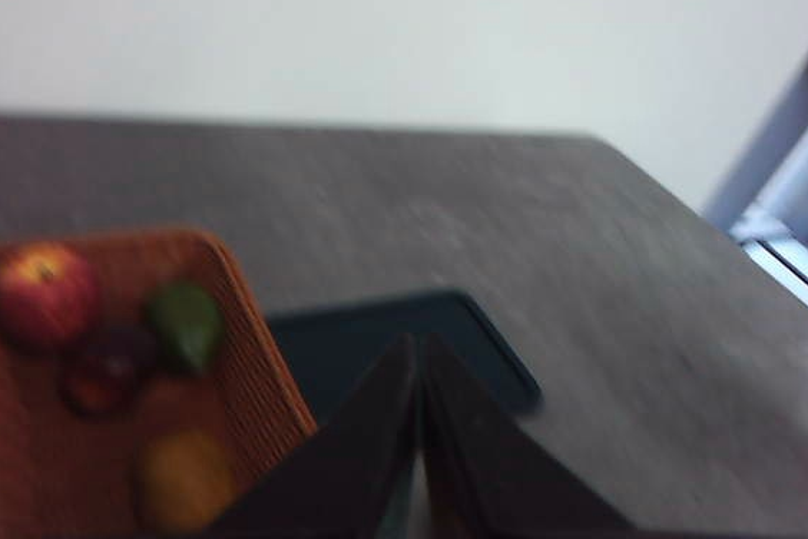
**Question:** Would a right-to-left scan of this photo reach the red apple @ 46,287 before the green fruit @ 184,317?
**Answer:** No

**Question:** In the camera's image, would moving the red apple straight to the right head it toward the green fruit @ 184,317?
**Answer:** Yes

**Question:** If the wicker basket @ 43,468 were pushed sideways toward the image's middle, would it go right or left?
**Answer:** Right

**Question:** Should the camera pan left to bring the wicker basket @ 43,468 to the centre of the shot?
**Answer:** Yes

